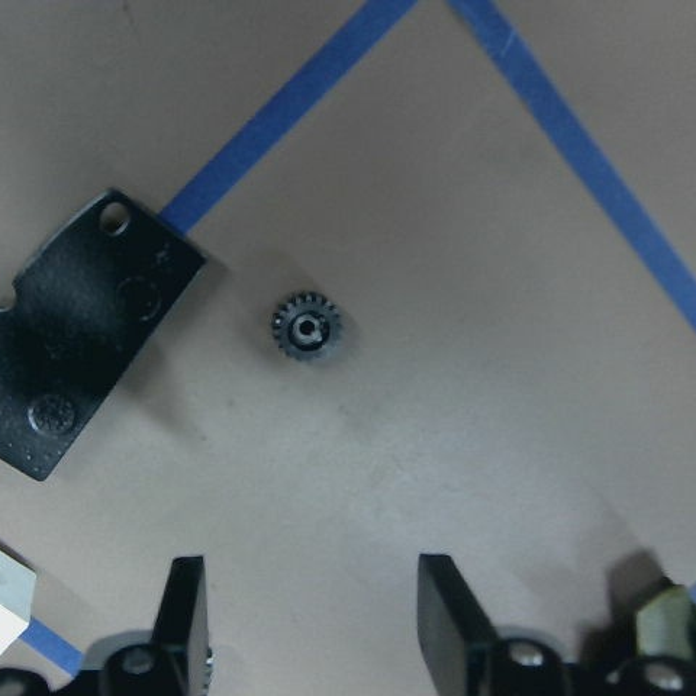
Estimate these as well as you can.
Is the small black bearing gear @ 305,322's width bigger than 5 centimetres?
No.
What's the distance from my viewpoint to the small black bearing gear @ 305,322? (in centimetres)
21.6 centimetres.
